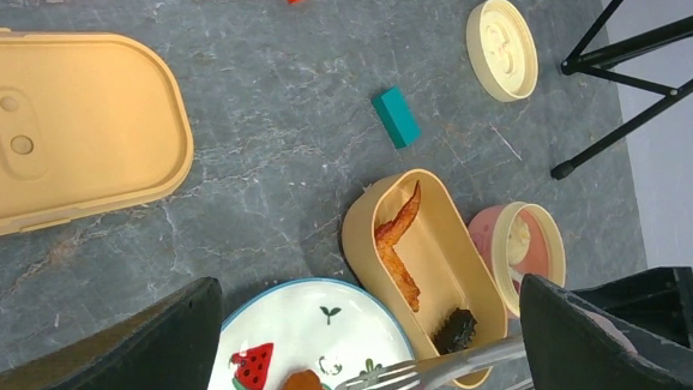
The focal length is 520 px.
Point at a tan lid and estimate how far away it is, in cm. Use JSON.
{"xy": [25, 129], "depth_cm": 26.6}
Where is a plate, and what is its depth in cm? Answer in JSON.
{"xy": [315, 324], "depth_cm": 37.6}
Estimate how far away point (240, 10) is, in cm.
37.4
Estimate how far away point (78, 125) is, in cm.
28.4
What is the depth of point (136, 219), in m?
0.307
